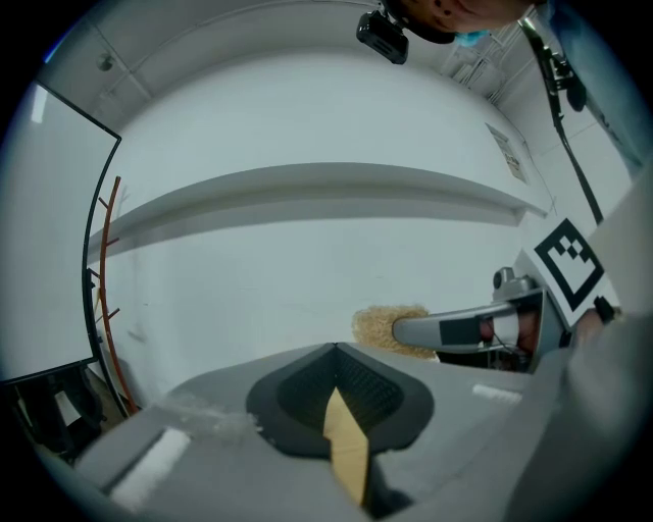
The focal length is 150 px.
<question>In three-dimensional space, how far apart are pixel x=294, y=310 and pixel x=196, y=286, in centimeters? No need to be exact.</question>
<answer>47</answer>
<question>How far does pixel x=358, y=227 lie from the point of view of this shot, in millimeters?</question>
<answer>612</answer>
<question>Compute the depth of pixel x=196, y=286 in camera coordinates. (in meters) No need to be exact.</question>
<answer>0.56</answer>
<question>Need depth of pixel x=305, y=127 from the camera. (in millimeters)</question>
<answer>486</answer>
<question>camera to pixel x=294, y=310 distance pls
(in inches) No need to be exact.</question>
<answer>23</answer>
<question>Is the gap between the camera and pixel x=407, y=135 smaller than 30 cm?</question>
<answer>nope</answer>
